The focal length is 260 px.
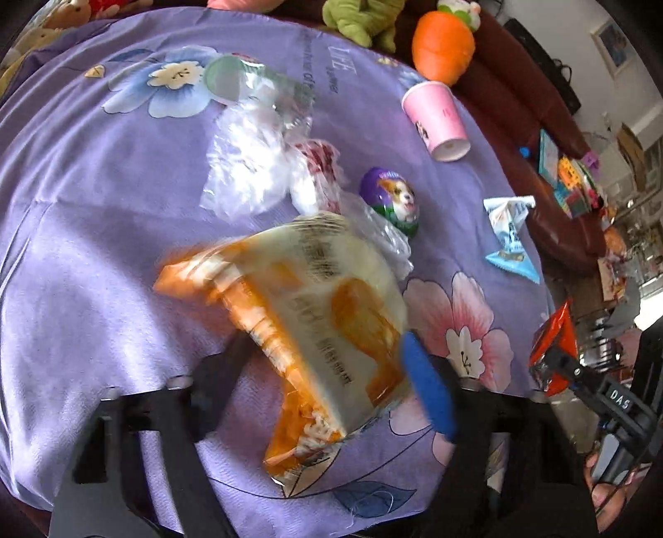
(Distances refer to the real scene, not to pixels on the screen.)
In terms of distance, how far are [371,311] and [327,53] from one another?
1.295 feet

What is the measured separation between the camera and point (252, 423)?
106 millimetres

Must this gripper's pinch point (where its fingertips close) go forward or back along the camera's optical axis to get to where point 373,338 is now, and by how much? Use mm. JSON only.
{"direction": "back", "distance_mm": 21}

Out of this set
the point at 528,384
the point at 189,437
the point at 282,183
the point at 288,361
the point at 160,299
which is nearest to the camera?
the point at 189,437

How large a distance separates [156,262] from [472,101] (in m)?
1.205

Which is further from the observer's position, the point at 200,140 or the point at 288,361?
the point at 200,140

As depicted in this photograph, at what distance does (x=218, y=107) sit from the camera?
0.571ft

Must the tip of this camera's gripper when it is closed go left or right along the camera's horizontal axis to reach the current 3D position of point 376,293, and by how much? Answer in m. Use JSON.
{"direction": "right", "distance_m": 0.026}

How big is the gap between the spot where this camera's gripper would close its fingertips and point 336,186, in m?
0.083

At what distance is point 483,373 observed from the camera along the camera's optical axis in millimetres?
184

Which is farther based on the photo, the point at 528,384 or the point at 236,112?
the point at 528,384

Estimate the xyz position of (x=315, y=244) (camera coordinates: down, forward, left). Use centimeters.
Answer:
(-1.1, 11.2, 0.4)

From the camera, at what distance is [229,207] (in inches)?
5.24

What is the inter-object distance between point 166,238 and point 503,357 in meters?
0.302

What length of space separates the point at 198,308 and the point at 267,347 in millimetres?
57

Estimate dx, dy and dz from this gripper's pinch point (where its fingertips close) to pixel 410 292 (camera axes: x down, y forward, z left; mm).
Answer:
(-18, 47, -63)

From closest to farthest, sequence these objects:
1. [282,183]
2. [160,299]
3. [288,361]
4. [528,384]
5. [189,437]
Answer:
[189,437]
[288,361]
[160,299]
[282,183]
[528,384]

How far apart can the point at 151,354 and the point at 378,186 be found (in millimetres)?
185

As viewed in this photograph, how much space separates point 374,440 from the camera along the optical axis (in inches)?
5.08

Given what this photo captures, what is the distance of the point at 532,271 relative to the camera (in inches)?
7.93

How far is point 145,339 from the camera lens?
10.0 centimetres

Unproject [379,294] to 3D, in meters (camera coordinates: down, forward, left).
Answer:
(0.013, 0.124, -0.028)

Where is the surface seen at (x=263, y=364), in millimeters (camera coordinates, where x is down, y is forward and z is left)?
(49, 121, 31)

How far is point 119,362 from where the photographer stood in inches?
3.63

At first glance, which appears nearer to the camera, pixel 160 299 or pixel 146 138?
pixel 160 299

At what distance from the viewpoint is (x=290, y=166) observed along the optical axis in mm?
133

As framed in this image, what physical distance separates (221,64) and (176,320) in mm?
209
